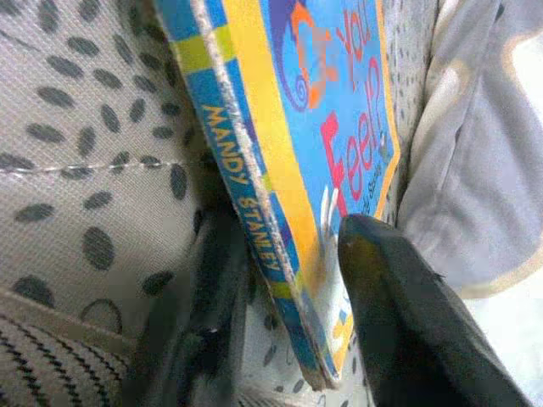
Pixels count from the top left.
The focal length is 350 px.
What's the z-distance of the surface at (353, 126) from the camera, in mm? -> About 145 millimeters.
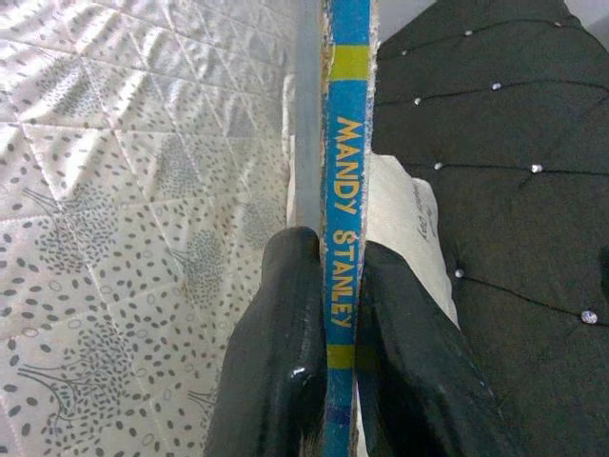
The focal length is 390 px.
What's the z-distance of the surface at (415, 188) from the camera, in mm? -> About 751 millimeters.
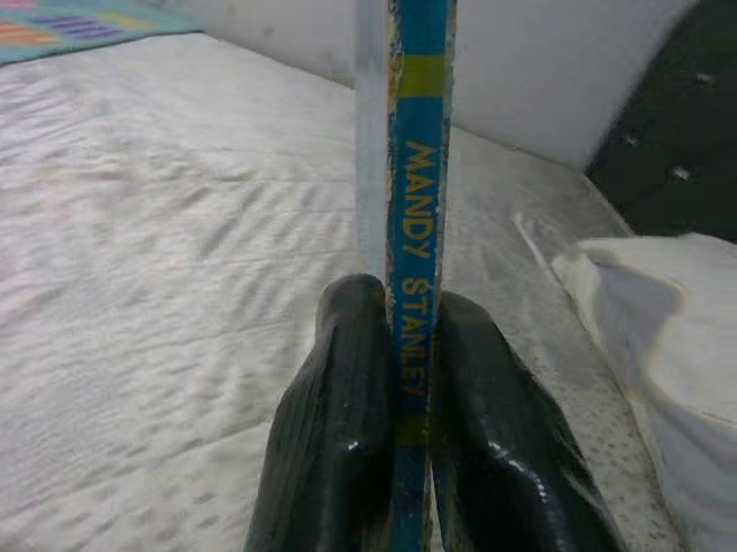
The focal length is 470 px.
What's the z-distance of the surface at (484, 397) from the camera, in mm? -> About 64 millimeters.
